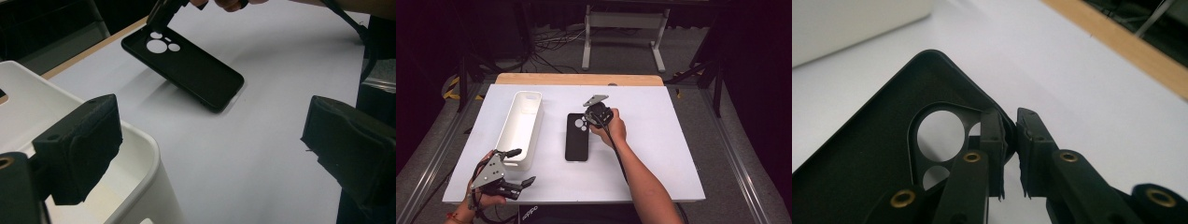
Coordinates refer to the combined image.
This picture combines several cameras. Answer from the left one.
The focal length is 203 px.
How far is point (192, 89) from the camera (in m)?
0.255
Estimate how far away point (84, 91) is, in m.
0.348
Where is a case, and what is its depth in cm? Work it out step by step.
Pixel: (187, 70)
Opposite edges: (137, 31), (232, 96)
Size in pixels = √((232 − 137)² + (96 − 31)²) = 115 px
True size ≈ 16.5 cm
Depth = focal length × true size ÷ size in pixels = 203 × 16.5 ÷ 115 = 29.1 cm
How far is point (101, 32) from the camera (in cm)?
172.0
